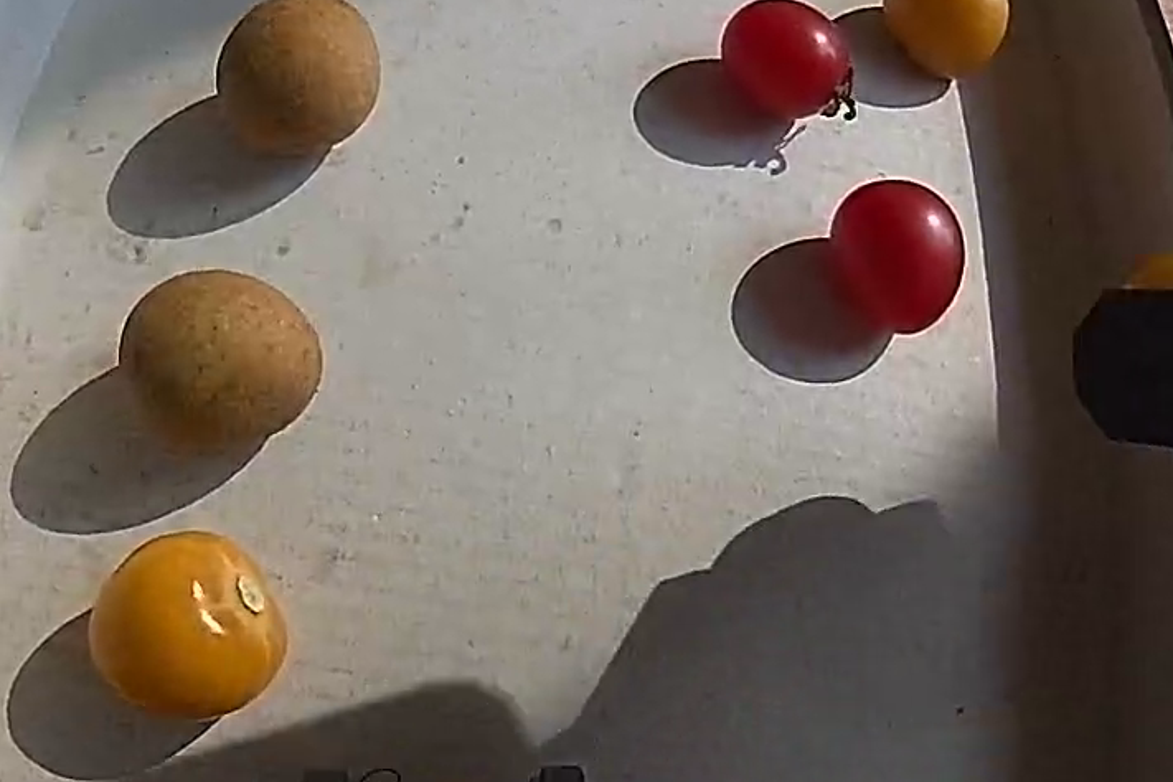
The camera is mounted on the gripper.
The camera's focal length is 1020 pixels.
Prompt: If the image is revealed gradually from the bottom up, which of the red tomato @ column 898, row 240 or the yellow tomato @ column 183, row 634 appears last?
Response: the red tomato

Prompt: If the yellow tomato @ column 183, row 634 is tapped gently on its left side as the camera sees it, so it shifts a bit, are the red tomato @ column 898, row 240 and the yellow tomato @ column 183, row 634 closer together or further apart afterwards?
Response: closer together

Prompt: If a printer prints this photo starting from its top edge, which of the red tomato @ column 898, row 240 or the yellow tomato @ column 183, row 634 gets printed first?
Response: the red tomato

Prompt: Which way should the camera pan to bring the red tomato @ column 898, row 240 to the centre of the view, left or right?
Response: right

